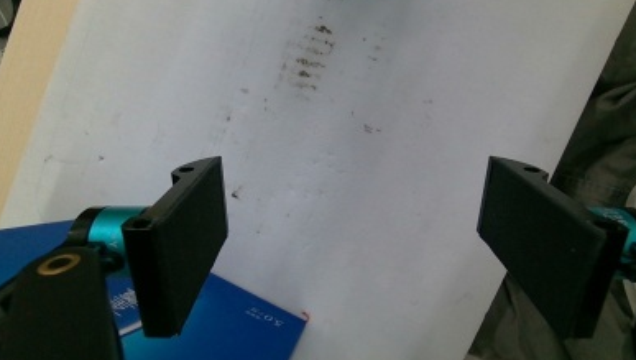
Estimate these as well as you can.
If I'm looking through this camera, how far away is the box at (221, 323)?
287 millimeters
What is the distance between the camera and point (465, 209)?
318 millimeters
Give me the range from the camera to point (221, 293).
329 millimeters
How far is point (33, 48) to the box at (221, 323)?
373 millimeters
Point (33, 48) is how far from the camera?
398 millimeters
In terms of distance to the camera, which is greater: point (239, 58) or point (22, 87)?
point (22, 87)
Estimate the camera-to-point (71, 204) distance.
387 millimeters
